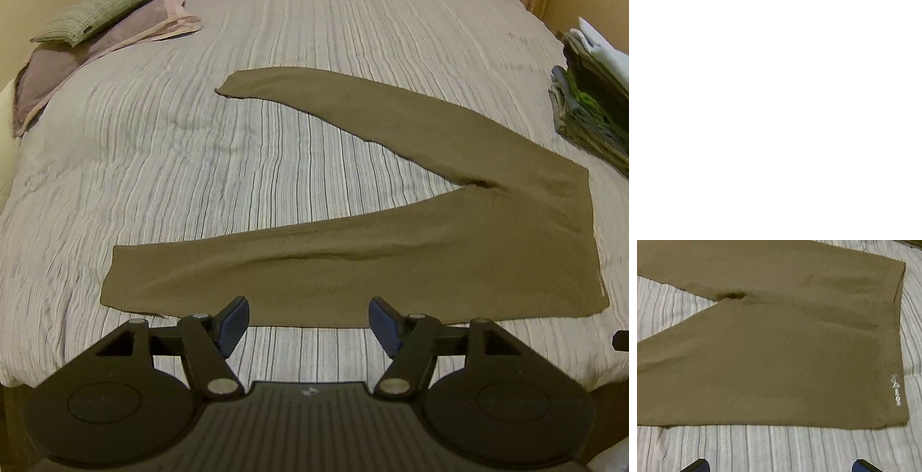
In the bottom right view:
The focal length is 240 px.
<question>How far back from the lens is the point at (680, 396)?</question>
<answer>I'd estimate 35.5 centimetres.</answer>
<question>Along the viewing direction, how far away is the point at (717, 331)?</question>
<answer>About 39.9 centimetres from the camera.</answer>
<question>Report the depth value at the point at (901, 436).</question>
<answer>29.9 centimetres, roughly.</answer>
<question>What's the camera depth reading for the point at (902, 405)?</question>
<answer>The depth is 30.9 centimetres.</answer>
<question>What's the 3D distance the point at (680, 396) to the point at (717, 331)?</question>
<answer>I'd say 11.9 centimetres.</answer>
